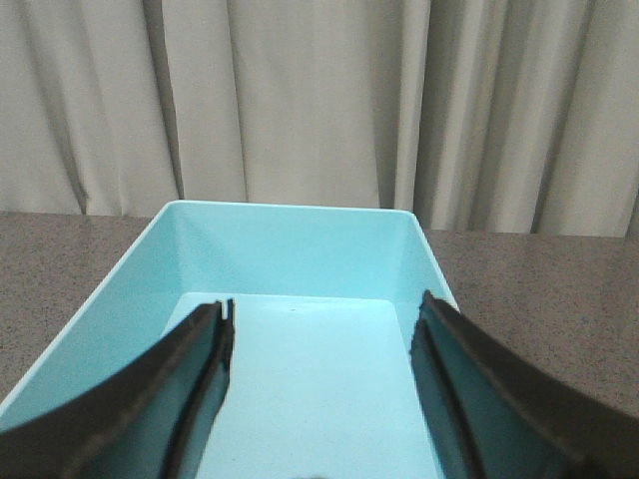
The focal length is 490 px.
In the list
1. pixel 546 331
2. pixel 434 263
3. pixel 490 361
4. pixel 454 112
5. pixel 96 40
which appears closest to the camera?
pixel 490 361

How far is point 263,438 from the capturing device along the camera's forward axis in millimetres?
342

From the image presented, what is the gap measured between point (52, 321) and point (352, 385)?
11.21 inches

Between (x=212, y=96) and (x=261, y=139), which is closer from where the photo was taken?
(x=212, y=96)

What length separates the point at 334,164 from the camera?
2.165 feet

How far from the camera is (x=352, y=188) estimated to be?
67.3cm

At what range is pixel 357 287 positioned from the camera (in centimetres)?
50.6

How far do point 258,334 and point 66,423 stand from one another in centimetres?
39.0

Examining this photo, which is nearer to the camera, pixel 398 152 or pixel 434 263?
pixel 434 263

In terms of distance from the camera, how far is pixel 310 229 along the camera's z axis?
48.2 centimetres

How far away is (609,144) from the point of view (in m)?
0.645

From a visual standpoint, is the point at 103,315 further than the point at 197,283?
No

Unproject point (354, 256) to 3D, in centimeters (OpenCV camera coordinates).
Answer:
(3.5, 4.0, 49.2)

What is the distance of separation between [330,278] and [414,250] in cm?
10.4

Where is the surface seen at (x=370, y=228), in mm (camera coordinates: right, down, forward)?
(50, 11, 481)

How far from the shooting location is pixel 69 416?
0.228ft

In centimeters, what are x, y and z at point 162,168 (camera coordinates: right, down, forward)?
(-21.0, -6.5, 65.1)

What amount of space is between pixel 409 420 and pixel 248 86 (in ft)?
1.467

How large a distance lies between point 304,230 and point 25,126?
0.418m

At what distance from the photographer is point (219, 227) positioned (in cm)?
48.2

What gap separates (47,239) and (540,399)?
0.654 metres

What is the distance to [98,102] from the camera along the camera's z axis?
2.076ft

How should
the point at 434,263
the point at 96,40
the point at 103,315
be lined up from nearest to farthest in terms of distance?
the point at 103,315 → the point at 434,263 → the point at 96,40
